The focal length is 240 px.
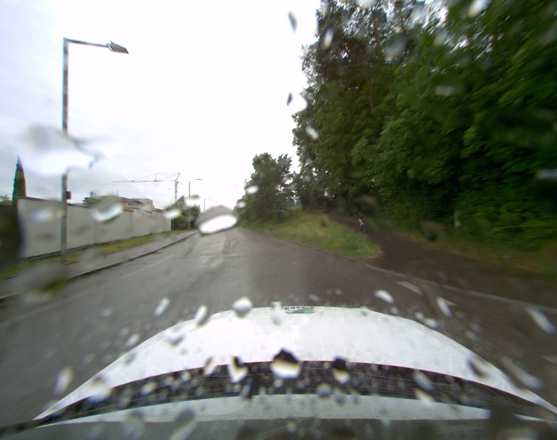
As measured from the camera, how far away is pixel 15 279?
6777 mm

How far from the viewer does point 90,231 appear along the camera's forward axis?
13.7 metres

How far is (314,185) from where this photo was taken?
2794 centimetres

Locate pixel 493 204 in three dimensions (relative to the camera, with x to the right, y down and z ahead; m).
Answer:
(6.81, -0.50, 7.06)

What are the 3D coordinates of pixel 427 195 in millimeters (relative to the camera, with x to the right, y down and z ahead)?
(6890, -1133, 10490)

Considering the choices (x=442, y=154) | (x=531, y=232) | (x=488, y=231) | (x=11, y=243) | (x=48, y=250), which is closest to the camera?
(x=531, y=232)

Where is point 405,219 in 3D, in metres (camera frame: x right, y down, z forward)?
(6.93, -0.05, 12.46)

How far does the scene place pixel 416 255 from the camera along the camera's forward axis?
7.40m

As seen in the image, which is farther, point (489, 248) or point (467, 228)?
point (467, 228)

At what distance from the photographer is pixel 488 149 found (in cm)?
648

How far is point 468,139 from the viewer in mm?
6190

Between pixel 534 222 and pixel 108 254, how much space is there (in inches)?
601

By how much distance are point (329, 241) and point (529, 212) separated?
6959 mm

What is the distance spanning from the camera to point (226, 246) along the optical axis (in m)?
13.6

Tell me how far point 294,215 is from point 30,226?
2364 cm

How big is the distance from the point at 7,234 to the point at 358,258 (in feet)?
38.8

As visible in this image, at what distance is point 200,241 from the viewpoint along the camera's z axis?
17025 millimetres

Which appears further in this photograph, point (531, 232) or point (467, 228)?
point (467, 228)

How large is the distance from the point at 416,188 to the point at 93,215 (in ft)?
57.5

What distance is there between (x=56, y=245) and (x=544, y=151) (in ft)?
54.7

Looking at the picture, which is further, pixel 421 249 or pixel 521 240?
pixel 421 249

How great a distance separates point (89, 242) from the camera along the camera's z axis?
13673 mm

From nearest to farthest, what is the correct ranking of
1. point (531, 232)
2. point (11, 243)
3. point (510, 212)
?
point (531, 232)
point (510, 212)
point (11, 243)
